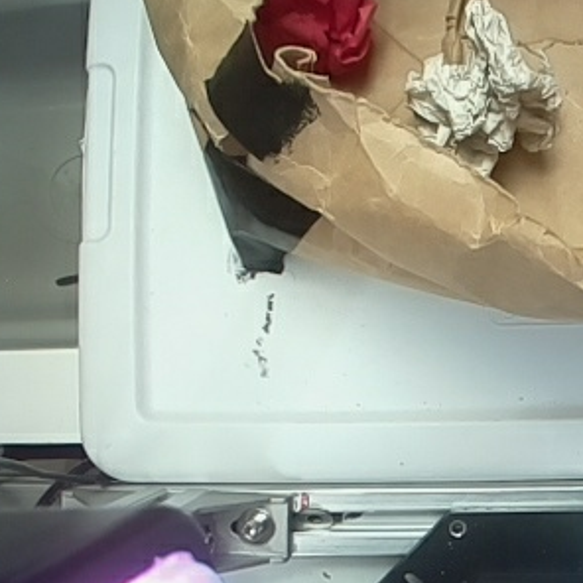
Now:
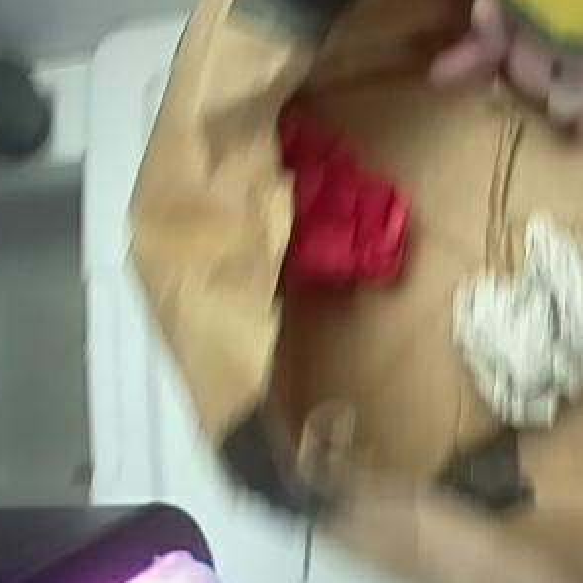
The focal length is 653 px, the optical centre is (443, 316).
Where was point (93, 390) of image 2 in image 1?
[87, 167]
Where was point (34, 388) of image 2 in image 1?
[25, 203]
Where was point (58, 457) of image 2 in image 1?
[42, 266]
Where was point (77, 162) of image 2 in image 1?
out of view
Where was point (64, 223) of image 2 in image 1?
[67, 45]
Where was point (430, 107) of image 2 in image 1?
out of view
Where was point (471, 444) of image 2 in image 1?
hidden
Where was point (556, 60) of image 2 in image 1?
out of view
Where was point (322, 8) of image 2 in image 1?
out of view
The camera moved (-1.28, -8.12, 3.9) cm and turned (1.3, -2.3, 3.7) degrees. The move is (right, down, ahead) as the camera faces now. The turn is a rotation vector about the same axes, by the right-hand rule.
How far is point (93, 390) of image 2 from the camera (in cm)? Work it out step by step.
In image 1: (87, 167)
Lens distortion: too large to triangulate
Depth by eye ≈ 25.8 cm
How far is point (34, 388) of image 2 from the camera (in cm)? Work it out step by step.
In image 1: (25, 203)
Lens distortion: too large to triangulate
Depth by eye ≈ 34.0 cm
